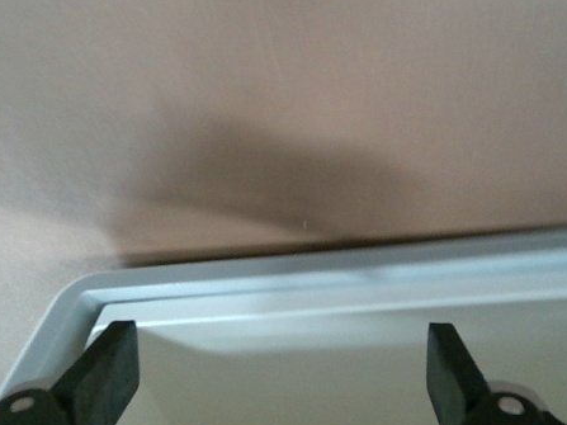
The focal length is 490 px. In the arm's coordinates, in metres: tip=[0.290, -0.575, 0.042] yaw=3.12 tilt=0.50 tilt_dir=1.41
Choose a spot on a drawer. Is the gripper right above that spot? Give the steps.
Drawer: pixel (436, 292)
Spot straight below the gripper: (295, 257)
Gap right in the image ≈ 0.056 m
Gap up in the image ≈ -0.006 m
Image right, in the arm's axes = (cos(yaw), sin(yaw)) = (cos(3.12), sin(3.12)) = (-1.000, 0.022)
Image up, in the arm's axes = (-sin(yaw), cos(yaw)) = (-0.022, -1.000)
Move = gap right * image right + gap up * image up = 0.056 * (-1.000, 0.022) + (-0.006) * (-0.022, -1.000) = (-0.056, 0.007) m
Goal = tip + move = (0.290, -0.575) + (-0.056, 0.007) = (0.234, -0.568) m
Length of the move = sqrt((-0.056)^2 + 0.007^2) = 0.056 m
Lined up (within 0.02 m)? 0.056 >= 0.02, so no
